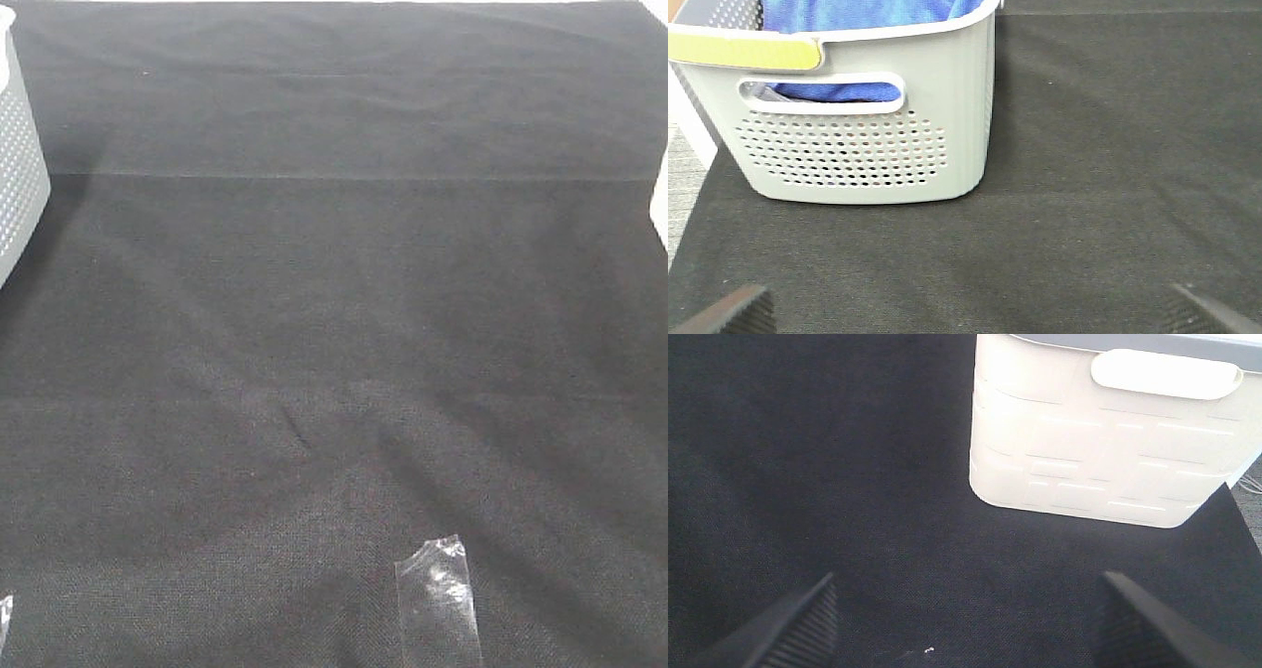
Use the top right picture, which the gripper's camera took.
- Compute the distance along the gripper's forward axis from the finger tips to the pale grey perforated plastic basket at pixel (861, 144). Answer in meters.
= 0.303
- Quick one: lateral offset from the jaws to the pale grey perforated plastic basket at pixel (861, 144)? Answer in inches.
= left 3.4
